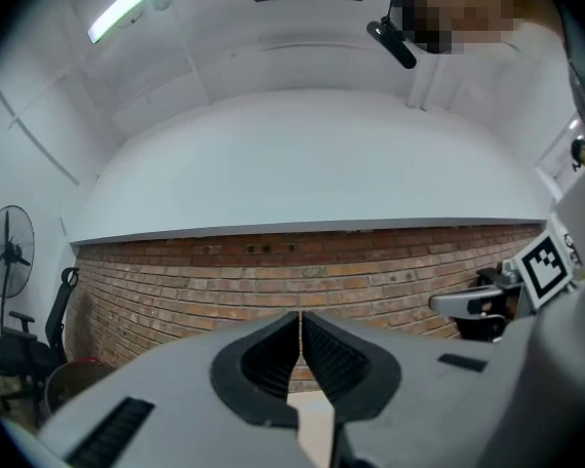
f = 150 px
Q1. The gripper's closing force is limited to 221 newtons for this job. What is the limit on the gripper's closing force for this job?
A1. The closing force is limited to 221 newtons.

Q2. Can you see whether the spot at (262,139) or the spot at (293,261) is farther from the camera?
A2. spot at (262,139)

Q3. Estimate depth: the brick wall at pixel (275,278). I need it in millimetres. Number only.
A3. 647

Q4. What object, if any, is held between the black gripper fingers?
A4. Nothing is clearly held.

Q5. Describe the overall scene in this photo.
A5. A wide-angle view shows a room with white upper walls, a white ceiling and a band of exposed brick. Dark gripper fingers are in the foreground over a pale surface, with a fan and office chair at the left. At the right there is a black-and-white square marker, and part of a person with a blurred face appears at the top.

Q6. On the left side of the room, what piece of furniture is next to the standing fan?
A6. A black office chair.

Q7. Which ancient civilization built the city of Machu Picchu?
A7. The Inca civilization built Machu Picchu.

Q8. does the spot at (322,269) exceed 1000 millimeters in distance from the camera
Return a boolean.
A8. false

